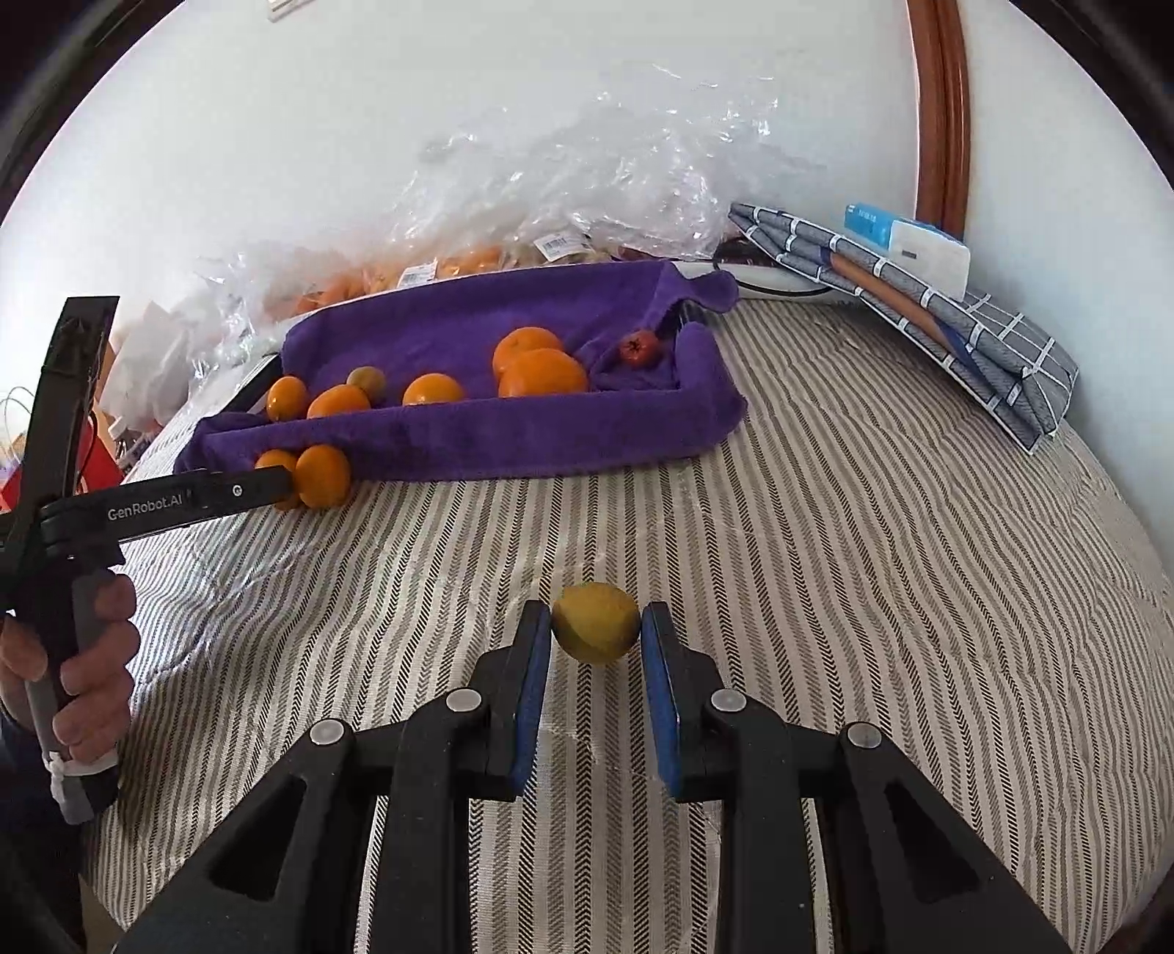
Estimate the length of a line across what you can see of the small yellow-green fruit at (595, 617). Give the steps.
Physical size: about 2.3 cm
Edge pixels: (595, 582), (595, 665)
Size in the image = 665 - 582 = 83 px
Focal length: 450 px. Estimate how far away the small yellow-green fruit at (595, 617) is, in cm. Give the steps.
Depth = focal length * physical size / size in the image = 450 * 2.3 / 83 = 12.5 cm
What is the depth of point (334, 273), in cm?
44.4
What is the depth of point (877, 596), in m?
0.146
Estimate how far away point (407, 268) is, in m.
0.426
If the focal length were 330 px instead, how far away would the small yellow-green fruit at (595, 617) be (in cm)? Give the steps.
Depth = focal length * physical size / size in the image = 330 * 2.3 / 83 = 9.1 cm
